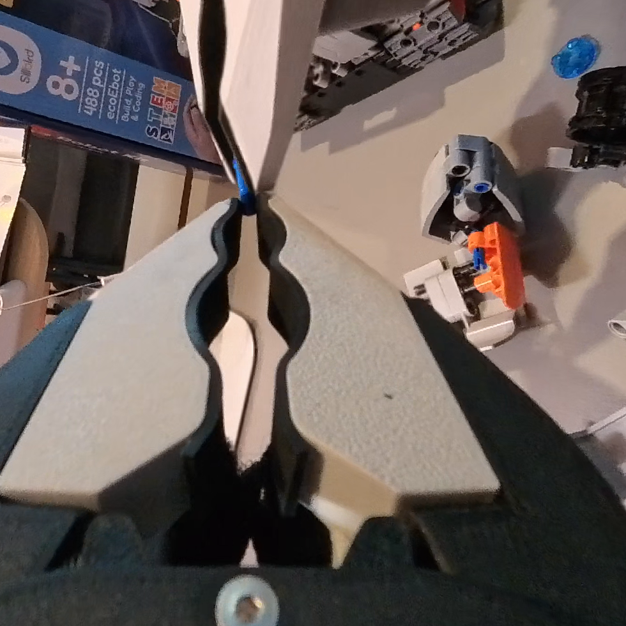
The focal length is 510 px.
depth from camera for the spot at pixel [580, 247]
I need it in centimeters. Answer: 21.5 centimeters
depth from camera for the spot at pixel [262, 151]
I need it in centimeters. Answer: 12.6 centimeters
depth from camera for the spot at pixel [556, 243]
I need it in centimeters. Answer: 22.2 centimeters
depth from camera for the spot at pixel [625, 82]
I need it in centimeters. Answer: 17.7 centimeters
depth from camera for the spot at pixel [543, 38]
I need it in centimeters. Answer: 22.8 centimeters
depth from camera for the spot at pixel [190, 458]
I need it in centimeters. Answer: 7.0 centimeters
